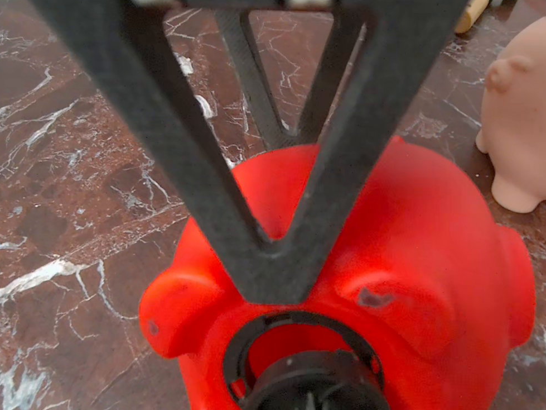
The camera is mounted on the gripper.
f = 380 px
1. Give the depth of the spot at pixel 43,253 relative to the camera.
The spot at pixel 43,253 sits about 22.5 centimetres away.
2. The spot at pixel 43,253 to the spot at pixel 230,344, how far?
Around 16.8 centimetres, point to point.
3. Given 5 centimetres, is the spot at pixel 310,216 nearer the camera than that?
No
